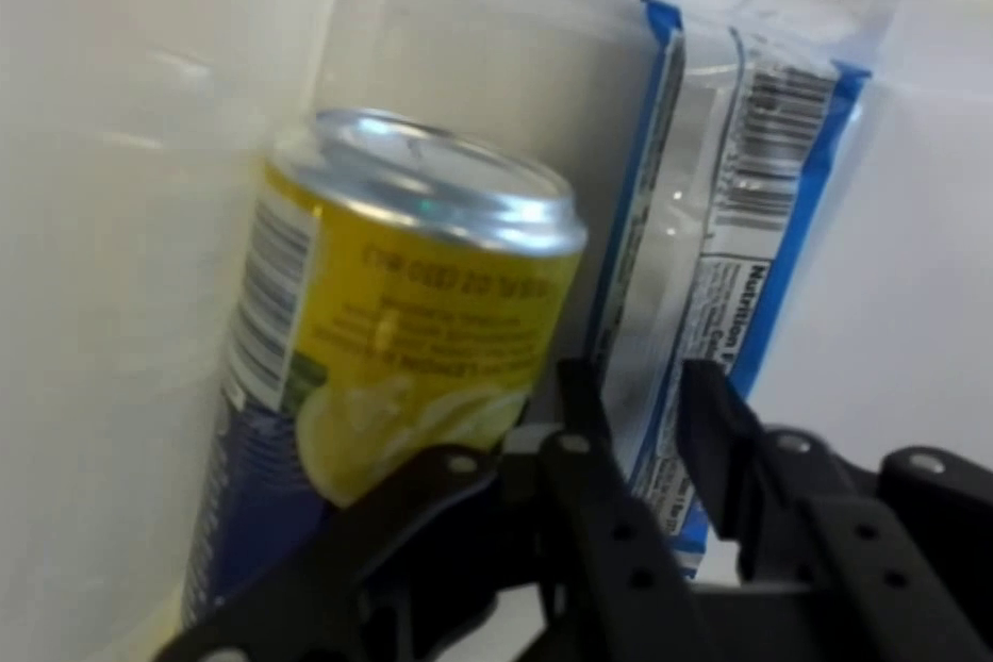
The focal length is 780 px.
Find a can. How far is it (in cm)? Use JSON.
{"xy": [417, 235], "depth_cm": 11.7}
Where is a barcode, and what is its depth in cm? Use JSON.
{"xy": [285, 228], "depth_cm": 12.3}
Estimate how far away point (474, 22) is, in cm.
16.2
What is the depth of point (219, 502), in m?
0.144
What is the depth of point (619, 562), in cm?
9.1
